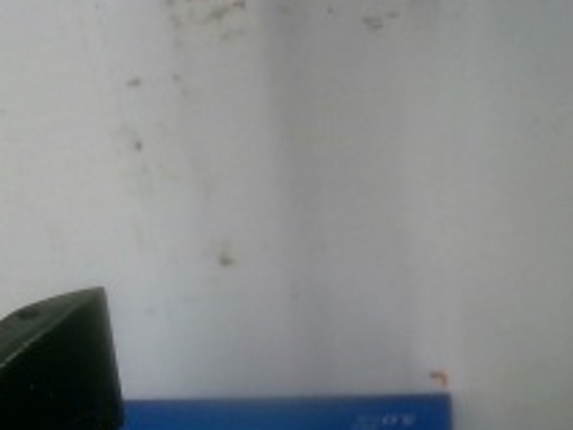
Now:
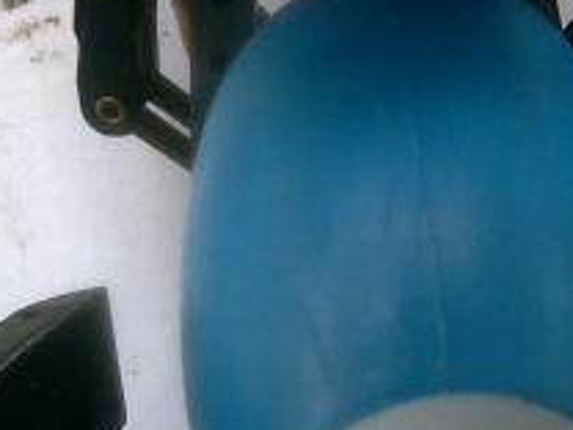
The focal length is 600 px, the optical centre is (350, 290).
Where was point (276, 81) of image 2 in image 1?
moved
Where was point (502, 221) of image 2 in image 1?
moved
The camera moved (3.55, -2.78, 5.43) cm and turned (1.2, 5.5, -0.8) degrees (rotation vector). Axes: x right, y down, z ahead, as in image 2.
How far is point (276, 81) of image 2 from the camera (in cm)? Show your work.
In image 1: it moved, so can't triangulate
Depth ≈ 6.5 cm
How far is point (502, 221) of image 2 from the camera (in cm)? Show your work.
In image 1: it moved, so can't triangulate
Depth ≈ 6.1 cm
